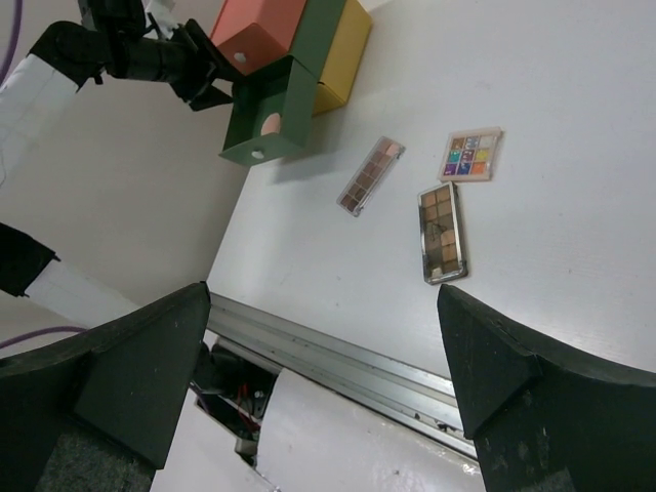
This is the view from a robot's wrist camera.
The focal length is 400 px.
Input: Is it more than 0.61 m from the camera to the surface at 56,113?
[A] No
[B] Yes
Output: A
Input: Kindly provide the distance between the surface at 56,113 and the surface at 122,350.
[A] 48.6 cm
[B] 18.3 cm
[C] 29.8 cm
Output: A
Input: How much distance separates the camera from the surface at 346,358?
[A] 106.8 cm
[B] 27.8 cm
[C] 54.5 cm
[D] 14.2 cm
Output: C
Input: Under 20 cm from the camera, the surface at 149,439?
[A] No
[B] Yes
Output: B
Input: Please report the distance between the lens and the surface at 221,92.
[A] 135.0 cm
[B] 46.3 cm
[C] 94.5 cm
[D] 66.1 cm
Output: D
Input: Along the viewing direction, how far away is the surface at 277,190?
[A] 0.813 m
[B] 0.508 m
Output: A
